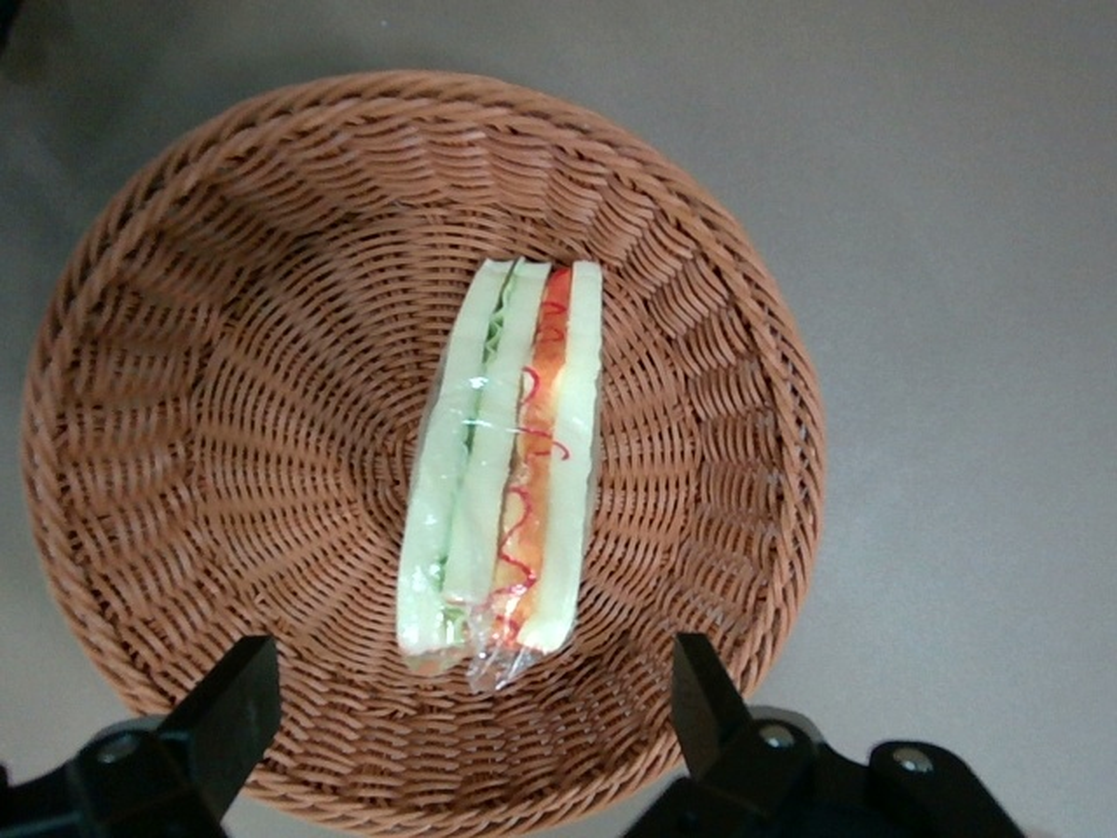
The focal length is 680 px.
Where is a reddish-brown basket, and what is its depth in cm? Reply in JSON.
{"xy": [177, 348], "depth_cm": 26.9}
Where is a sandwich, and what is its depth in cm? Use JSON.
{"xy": [508, 463], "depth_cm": 20.1}
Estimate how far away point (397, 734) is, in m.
0.30
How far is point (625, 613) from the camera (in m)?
0.30
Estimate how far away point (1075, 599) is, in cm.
31.9
